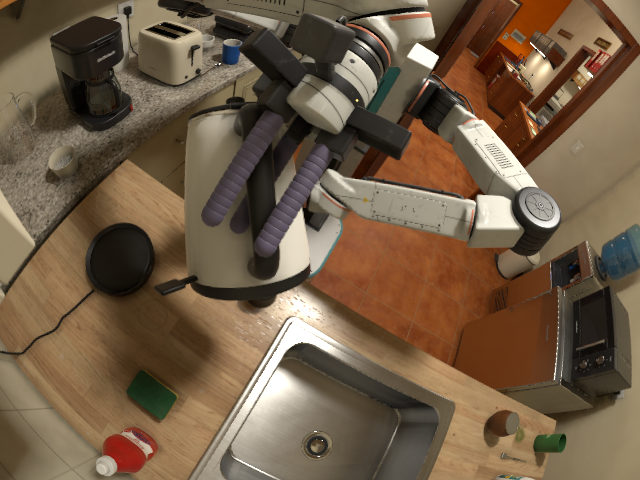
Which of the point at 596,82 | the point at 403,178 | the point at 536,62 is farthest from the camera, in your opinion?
the point at 536,62

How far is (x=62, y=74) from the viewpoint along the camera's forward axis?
52.0 centimetres

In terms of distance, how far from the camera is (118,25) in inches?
19.73

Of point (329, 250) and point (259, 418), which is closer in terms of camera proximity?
point (259, 418)

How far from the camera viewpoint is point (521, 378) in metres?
1.07

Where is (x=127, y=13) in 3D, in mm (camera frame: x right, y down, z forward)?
(-825, -971, 753)

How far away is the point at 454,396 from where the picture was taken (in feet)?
2.16

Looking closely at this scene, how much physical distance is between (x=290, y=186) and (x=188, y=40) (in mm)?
943

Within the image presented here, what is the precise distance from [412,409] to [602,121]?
91.37 inches

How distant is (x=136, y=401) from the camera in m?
0.42

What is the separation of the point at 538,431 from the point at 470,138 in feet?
3.45

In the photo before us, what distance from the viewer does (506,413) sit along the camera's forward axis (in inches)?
23.48

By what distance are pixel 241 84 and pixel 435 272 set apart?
1.78 meters

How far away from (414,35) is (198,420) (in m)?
0.70

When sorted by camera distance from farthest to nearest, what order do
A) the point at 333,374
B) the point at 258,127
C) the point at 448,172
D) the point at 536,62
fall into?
1. the point at 536,62
2. the point at 448,172
3. the point at 333,374
4. the point at 258,127

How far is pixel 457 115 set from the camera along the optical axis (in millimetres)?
558

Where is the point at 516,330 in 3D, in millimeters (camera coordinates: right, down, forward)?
(1119, 516, 1310)

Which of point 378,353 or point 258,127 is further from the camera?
point 378,353

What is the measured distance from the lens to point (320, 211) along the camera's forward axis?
0.55 m

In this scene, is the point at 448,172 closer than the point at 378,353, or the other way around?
the point at 378,353

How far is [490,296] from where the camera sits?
209.7cm

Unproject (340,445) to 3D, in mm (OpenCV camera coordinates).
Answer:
(58, 584, 668)

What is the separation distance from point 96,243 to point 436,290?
2.00 m
